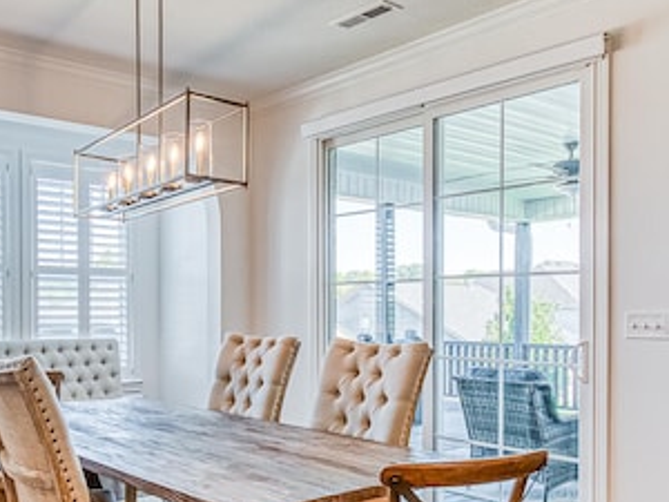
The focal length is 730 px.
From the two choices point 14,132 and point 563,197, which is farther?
point 14,132

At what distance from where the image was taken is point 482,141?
13.1 feet

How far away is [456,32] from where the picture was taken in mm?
4086

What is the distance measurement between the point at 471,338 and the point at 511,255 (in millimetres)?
479

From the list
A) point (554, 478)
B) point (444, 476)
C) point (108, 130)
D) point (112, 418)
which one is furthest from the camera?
point (108, 130)

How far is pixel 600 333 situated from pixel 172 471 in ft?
7.06

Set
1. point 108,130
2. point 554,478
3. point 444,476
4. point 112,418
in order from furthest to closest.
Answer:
point 108,130, point 554,478, point 112,418, point 444,476

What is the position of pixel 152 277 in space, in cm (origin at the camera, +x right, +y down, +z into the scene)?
(-155, 23, 602)

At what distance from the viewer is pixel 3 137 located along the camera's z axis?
520 cm

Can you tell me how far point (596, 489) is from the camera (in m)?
3.39

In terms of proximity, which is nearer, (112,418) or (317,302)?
(112,418)

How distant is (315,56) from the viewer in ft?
14.6

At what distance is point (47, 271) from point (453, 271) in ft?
10.3

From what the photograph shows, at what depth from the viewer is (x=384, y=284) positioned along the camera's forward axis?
4442 mm

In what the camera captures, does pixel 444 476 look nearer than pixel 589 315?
Yes

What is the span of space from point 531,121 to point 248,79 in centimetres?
190

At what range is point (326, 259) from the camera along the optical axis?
4783mm

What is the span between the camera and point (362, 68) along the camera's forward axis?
15.0 ft

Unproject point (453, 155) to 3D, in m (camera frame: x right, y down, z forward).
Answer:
(0.61, -0.50, 4.12)

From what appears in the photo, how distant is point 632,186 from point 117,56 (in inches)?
111

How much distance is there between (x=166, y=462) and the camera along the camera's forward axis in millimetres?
2213

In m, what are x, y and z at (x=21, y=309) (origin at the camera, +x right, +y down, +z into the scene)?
(-2.39, 0.43, 5.21)

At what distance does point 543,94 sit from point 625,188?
0.65m
